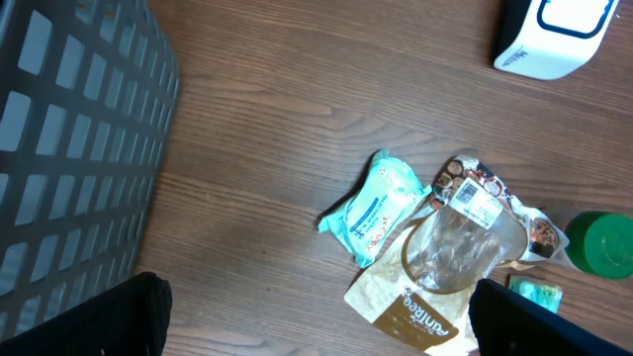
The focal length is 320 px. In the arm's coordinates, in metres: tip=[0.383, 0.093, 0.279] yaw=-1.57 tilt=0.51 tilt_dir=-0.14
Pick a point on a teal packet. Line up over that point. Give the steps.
Teal packet: pixel (361, 222)
Going straight down, the gripper lands at: (297, 219)
Gap right in the picture ≈ 0.069 m
Gap up in the picture ≈ -0.001 m
Picture right, in the arm's axes = (cos(yaw), sin(yaw)) = (cos(-1.57), sin(-1.57)) = (0.001, -1.000)
Picture up, in the arm's axes = (-sin(yaw), cos(yaw)) = (1.000, 0.001)
Move = gap right × picture right + gap up × picture up = 0.069 × (0.001, -1.000) + (-0.001) × (1.000, 0.001) = (-0.001, -0.069) m
Target = tip + move = (0.383, 0.093) + (-0.001, -0.069) = (0.382, 0.024) m
Distance to move = √((-0.001)² + (-0.069)²) = 0.069 m
Lined up before moving (within 0.02 m)? 0.069 ≥ 0.02, so no
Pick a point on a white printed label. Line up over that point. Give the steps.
White printed label: pixel (473, 202)
Going straight down, the gripper lands at: (297, 219)
Gap right in the picture ≈ 0.192 m
Gap up in the picture ≈ 0.022 m
Picture right, in the arm's axes = (cos(yaw), sin(yaw)) = (cos(-1.57), sin(-1.57)) = (0.001, -1.000)
Picture up, in the arm's axes = (-sin(yaw), cos(yaw)) = (1.000, 0.001)
Move = gap right × picture right + gap up × picture up = 0.192 × (0.001, -1.000) + 0.022 × (1.000, 0.001) = (0.022, -0.192) m
Target = tip + move = (0.383, 0.093) + (0.022, -0.192) = (0.405, -0.099) m
Distance to move = √(0.022² + (-0.192)²) = 0.193 m
Lined up before moving (within 0.02 m)? 0.193 ≥ 0.02, so no
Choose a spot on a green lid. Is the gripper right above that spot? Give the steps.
Green lid: pixel (600, 247)
Going straight down, the gripper lands at: (297, 219)
Gap right in the picture ≈ 0.297 m
Gap up in the picture ≈ -0.021 m
Picture right, in the arm's axes = (cos(yaw), sin(yaw)) = (cos(-1.57), sin(-1.57)) = (0.001, -1.000)
Picture up, in the arm's axes = (-sin(yaw), cos(yaw)) = (1.000, 0.001)
Move = gap right × picture right + gap up × picture up = 0.297 × (0.001, -1.000) + (-0.021) × (1.000, 0.001) = (-0.021, -0.297) m
Target = tip + move = (0.383, 0.093) + (-0.021, -0.297) = (0.362, -0.204) m
Distance to move = √((-0.021)² + (-0.297)²) = 0.298 m
Lined up (within 0.02 m)? 0.298 ≥ 0.02, so no
